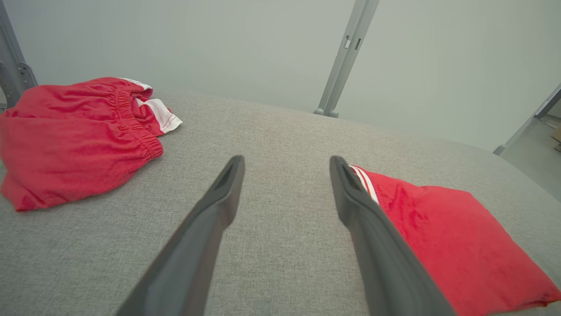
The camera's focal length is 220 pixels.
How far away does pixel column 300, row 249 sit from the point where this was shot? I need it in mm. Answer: Estimated at 204 mm.
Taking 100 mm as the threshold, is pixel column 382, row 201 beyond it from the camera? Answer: Yes
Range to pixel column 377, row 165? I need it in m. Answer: Looks like 0.337 m.
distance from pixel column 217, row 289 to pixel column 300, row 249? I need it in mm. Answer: I get 80 mm.
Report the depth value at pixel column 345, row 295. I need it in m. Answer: Its depth is about 0.181 m.
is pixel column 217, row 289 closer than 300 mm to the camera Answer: Yes
